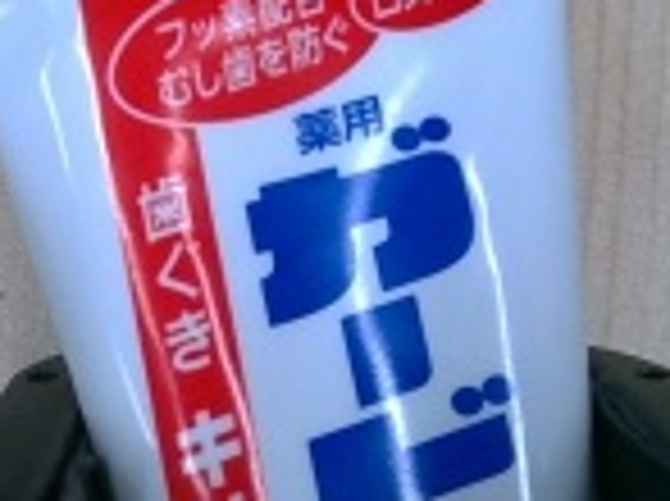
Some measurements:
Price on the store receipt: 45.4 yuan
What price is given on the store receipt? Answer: The receipt gives a price of 45.4 yuan.
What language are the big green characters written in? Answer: The big characters are blue, not green, and they are Japanese.
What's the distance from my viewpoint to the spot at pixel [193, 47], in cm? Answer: 7.1 cm.
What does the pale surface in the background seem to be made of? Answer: Light wood
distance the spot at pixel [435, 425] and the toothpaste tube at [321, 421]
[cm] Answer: 0.9 cm.
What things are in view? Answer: A toothpaste tube, a pale surface, black gripper fingers
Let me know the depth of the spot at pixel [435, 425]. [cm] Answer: 7.4 cm.
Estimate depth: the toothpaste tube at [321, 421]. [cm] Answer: 7.3 cm.
